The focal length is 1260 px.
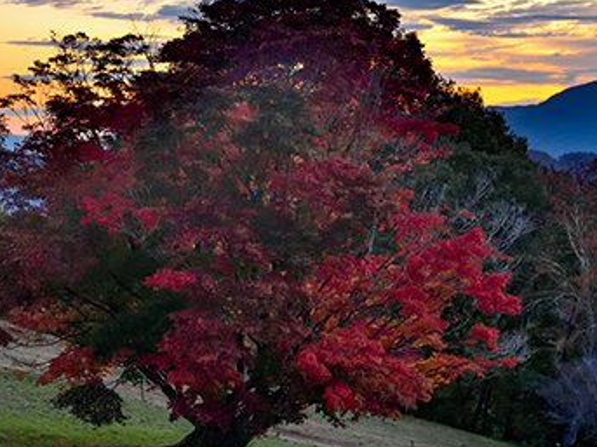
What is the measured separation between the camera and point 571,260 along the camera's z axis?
64.4 metres

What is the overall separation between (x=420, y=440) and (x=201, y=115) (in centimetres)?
2477

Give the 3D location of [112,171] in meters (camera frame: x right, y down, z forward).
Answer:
(-4.45, -1.25, 29.85)

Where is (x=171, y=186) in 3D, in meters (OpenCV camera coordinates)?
(-3.02, -0.87, 29.77)

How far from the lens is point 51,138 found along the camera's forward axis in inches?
1217

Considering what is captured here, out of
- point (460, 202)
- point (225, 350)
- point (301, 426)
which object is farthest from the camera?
point (460, 202)

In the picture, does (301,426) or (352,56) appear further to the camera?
(301,426)

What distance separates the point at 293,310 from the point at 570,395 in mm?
29538

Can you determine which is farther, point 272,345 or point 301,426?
point 301,426

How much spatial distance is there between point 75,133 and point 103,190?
7.00 feet

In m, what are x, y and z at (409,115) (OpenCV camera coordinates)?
(2.88, -2.80, 32.85)

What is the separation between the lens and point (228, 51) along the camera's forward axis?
1162 inches

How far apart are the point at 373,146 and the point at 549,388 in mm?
26912

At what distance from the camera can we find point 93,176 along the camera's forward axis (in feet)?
98.5

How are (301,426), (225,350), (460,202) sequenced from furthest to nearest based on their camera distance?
1. (460,202)
2. (301,426)
3. (225,350)

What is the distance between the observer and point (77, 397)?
30.1 metres

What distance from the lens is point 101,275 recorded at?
98.6 ft

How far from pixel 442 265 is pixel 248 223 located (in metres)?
4.82

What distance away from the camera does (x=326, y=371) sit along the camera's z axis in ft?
89.5

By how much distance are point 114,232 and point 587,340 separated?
34879mm

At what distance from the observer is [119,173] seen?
29687mm

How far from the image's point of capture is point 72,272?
96.5 ft
